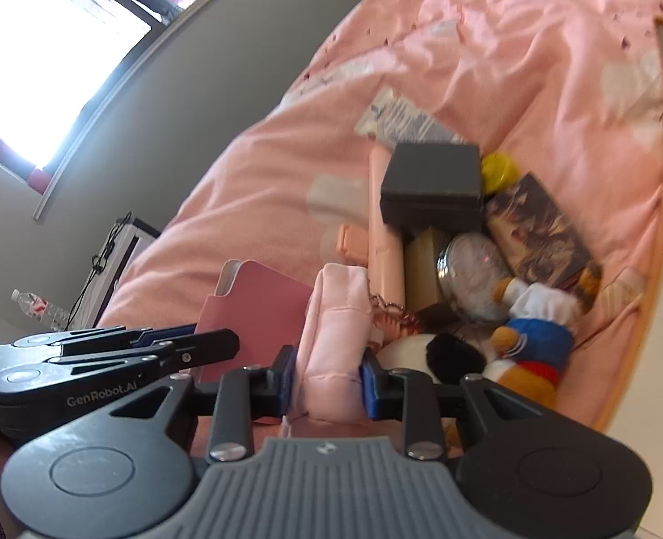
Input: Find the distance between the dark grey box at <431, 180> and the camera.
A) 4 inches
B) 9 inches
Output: B) 9 inches
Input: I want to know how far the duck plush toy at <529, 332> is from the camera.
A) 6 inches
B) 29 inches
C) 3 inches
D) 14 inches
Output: A) 6 inches
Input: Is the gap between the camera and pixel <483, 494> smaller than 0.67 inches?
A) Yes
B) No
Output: B) No
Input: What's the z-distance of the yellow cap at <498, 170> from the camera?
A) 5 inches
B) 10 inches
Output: B) 10 inches
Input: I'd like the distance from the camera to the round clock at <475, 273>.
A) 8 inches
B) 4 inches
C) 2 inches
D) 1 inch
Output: A) 8 inches
